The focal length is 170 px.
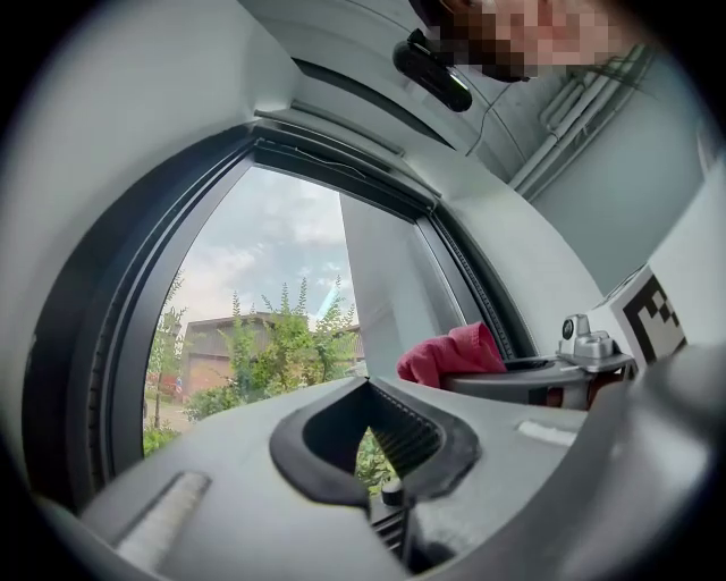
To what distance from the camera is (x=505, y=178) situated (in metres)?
1.44

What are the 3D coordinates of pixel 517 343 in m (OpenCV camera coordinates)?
(0.404, 0.139, 0.353)

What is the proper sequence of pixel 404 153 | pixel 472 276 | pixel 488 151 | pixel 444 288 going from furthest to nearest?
pixel 488 151, pixel 404 153, pixel 444 288, pixel 472 276

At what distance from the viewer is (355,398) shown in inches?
3.54

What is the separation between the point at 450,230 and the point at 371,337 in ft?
2.51

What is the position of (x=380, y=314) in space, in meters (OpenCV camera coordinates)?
(0.092, 0.140, 0.980)

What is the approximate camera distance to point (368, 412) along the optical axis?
0.10 m

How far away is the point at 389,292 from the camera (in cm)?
91.5

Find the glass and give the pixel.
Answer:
[262, 306]

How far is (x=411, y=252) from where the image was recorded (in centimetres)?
76.7

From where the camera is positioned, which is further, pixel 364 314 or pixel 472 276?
pixel 364 314

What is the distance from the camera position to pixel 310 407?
0.07 m

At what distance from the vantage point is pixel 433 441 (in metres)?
0.05

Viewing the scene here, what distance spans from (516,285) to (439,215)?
394mm

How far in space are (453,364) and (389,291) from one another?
79.8 cm

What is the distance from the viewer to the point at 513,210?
1.346ft

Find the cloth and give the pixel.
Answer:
(448, 353)

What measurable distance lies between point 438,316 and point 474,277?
7.34 inches
